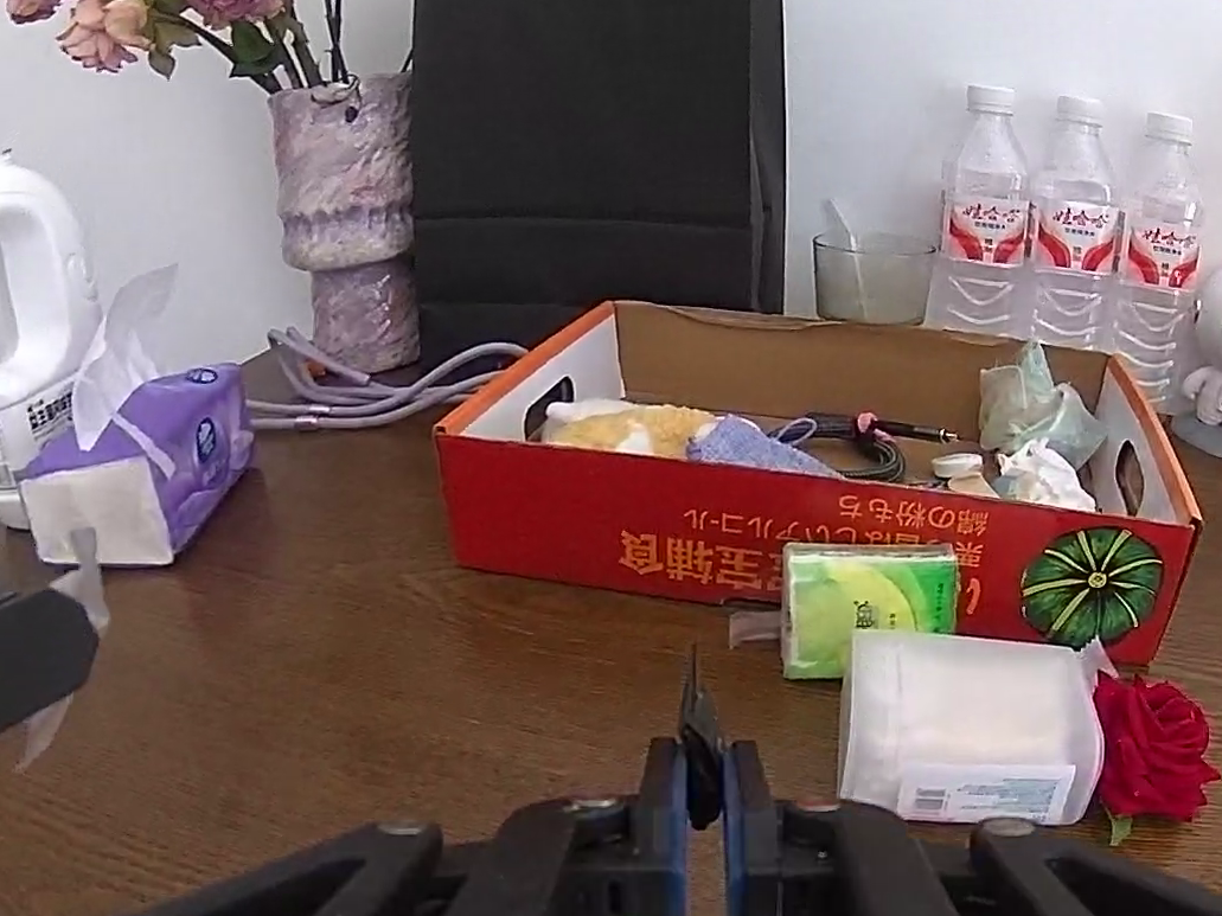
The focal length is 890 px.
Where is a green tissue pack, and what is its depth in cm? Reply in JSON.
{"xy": [865, 607], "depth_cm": 32.8}
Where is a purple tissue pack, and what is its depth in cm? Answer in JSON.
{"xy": [148, 471], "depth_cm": 38.6}
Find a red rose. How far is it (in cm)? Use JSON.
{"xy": [1156, 743], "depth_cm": 26.0}
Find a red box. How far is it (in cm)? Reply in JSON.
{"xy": [542, 516], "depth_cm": 38.4}
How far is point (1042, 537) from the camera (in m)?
0.326
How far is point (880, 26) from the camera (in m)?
0.534
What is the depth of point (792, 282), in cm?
65.2
